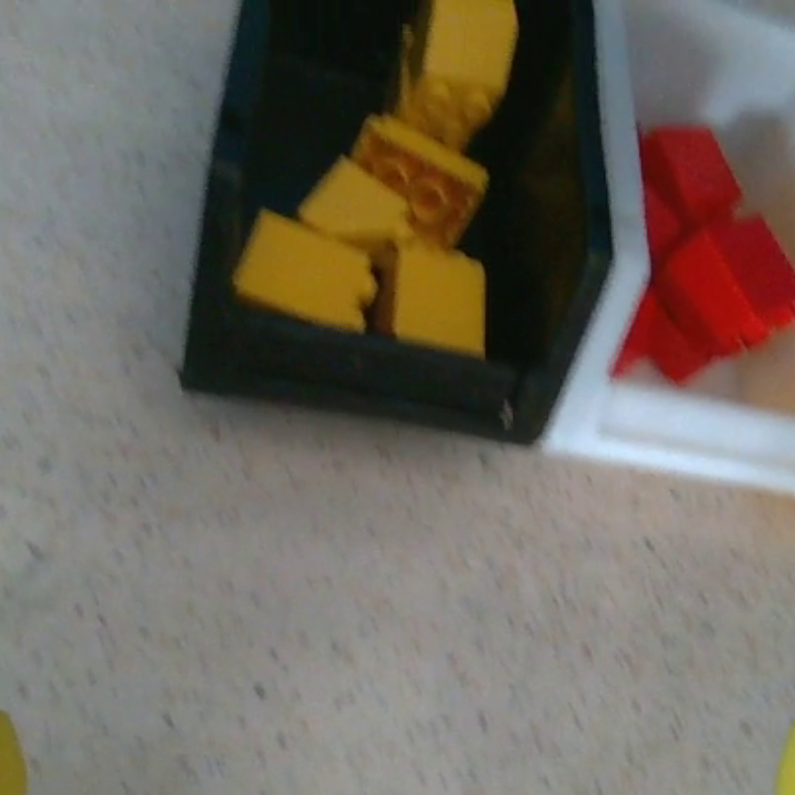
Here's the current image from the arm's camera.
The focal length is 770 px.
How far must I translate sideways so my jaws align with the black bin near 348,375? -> Left by 1.6 cm
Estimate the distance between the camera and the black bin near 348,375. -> 23.9 cm
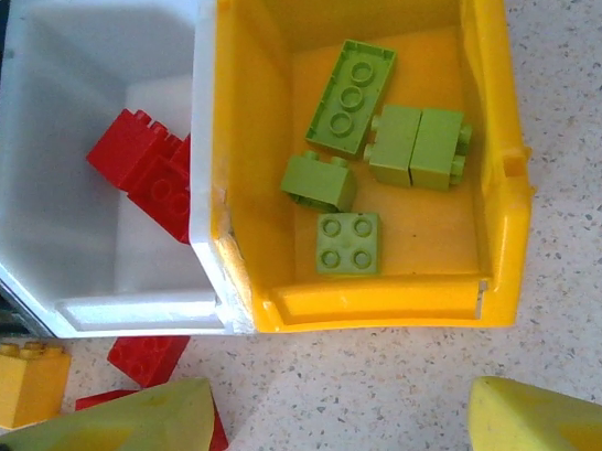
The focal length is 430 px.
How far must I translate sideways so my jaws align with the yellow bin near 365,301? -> Right by 1.2 cm
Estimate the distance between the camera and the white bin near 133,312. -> 22.2 cm
